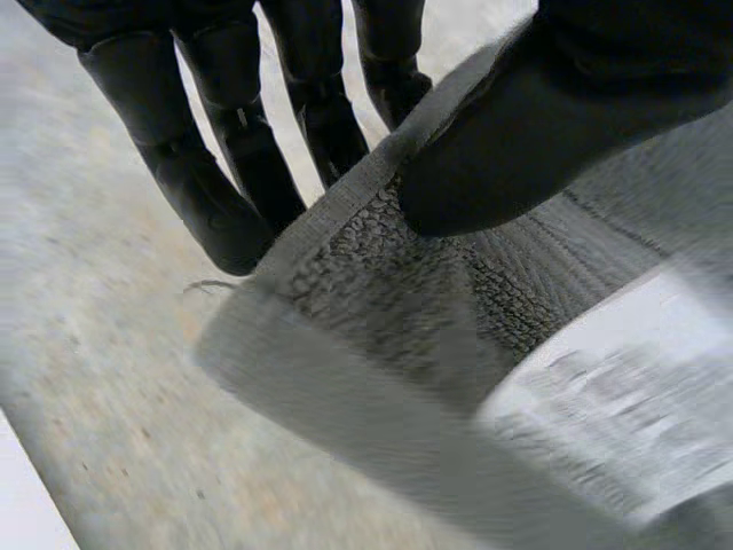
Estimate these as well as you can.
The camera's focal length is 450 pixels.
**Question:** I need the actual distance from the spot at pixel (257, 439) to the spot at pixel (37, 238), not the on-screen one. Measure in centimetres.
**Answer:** That's roughly 36.9 centimetres.

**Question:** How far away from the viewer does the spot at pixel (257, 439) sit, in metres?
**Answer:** Around 0.493 metres.

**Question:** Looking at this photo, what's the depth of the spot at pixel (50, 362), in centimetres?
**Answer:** Roughly 50.7 centimetres.

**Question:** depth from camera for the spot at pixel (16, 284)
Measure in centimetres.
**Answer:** Somewhere near 53.1 centimetres.

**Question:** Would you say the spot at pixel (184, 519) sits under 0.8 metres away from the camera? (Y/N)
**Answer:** Y

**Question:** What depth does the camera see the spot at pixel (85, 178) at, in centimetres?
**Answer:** The camera is 57.7 centimetres from the spot at pixel (85, 178).

